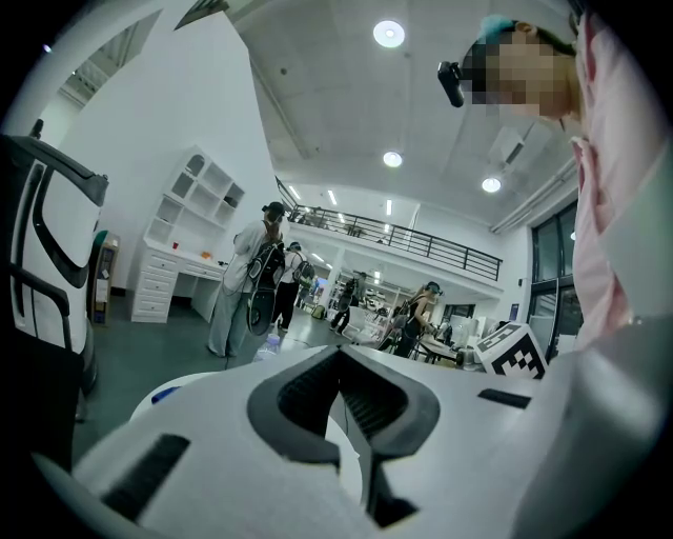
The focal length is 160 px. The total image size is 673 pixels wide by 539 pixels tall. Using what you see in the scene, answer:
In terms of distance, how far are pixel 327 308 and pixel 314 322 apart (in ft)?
2.652

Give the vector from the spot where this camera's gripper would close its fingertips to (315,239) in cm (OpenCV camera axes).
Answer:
(-65.4, -100.7, 490.4)

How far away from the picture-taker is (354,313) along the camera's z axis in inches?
112.87

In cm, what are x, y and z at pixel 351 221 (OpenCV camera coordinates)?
(56.3, -171.7, 556.5)

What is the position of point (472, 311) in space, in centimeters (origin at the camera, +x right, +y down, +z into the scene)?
(525.6, 161.7, 489.5)

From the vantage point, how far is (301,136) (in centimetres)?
486.4

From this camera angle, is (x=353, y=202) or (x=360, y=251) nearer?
(x=360, y=251)

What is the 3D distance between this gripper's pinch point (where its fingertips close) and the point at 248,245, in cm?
141.9

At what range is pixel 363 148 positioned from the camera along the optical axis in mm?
4730

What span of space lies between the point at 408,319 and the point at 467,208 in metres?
5.165

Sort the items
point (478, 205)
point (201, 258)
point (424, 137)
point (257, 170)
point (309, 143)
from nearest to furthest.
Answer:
point (201, 258) → point (257, 170) → point (424, 137) → point (478, 205) → point (309, 143)

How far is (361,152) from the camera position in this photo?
4.870 meters

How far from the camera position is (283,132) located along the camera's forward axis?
4.641 metres

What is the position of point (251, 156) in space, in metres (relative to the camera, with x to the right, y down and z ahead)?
(-1.287, -1.727, 1.956)

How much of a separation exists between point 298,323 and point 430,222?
207.05 inches

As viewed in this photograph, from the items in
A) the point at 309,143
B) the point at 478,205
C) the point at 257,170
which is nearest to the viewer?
the point at 257,170

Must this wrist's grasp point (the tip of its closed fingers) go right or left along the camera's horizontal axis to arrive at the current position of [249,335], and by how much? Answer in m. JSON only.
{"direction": "left", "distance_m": 1.190}

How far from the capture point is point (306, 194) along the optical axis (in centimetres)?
673.8

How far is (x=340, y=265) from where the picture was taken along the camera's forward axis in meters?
4.881

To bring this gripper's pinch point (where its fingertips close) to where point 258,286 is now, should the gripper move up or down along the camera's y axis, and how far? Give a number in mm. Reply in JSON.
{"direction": "down", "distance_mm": 97}

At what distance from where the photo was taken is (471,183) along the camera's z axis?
4053mm

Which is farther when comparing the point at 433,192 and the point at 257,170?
the point at 433,192

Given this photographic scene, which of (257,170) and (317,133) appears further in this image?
(317,133)

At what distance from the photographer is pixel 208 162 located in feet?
4.406

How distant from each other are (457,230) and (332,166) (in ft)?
16.843

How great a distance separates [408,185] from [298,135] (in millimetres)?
4501

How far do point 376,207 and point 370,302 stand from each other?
370.0 cm
